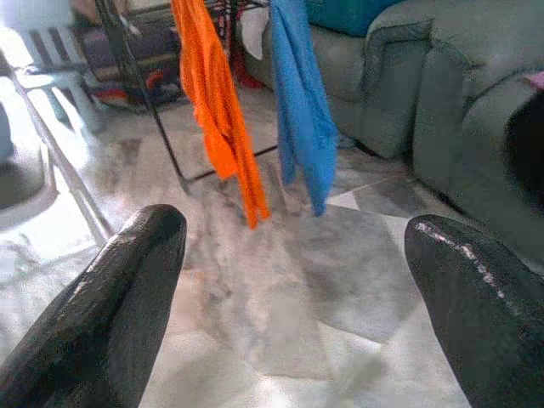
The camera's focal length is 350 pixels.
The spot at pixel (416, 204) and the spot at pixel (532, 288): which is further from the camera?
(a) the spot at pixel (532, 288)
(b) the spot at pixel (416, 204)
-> (b) the spot at pixel (416, 204)
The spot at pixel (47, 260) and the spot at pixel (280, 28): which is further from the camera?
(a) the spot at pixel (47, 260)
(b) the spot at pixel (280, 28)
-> (a) the spot at pixel (47, 260)
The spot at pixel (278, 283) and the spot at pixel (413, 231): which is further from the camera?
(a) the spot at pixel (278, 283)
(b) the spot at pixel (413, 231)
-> (a) the spot at pixel (278, 283)
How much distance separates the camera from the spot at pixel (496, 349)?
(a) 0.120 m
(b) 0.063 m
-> (b) 0.063 m
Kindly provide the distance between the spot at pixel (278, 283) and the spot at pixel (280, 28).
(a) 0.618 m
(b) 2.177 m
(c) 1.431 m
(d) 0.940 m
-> (a) 0.618 m
